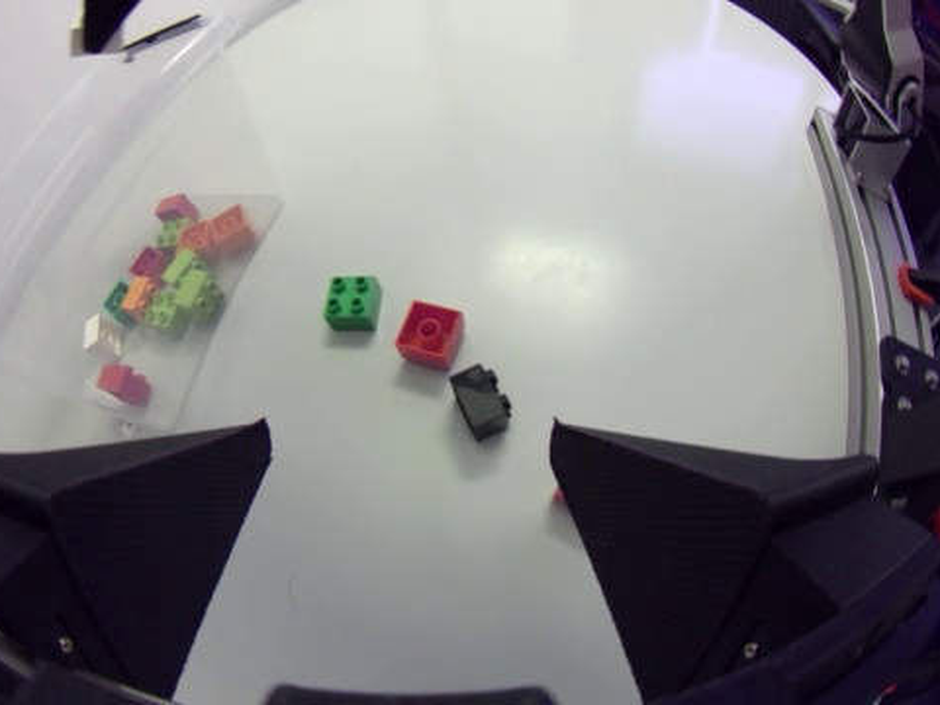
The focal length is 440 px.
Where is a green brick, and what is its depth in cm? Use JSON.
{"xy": [353, 304], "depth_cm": 28.3}
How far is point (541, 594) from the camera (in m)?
0.195
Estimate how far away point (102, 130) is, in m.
0.311
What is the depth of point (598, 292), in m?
0.272
